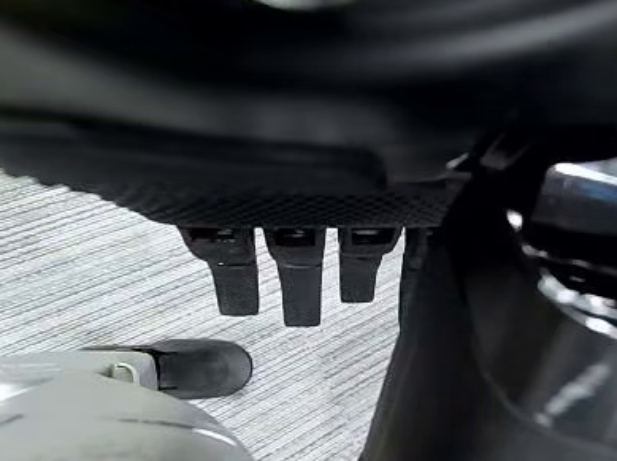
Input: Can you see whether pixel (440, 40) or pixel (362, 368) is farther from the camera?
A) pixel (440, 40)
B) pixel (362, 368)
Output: B
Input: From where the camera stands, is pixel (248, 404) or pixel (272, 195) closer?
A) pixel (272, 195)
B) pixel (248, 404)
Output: A
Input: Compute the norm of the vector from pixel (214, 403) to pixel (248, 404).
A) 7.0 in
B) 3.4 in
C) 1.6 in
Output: C
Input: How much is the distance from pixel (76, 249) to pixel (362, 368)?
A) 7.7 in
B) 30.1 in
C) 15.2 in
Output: C
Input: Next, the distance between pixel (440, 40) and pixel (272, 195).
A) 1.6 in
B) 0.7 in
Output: A
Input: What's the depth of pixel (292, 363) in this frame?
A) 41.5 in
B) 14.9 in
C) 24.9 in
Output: C
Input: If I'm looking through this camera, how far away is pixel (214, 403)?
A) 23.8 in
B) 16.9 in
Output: A
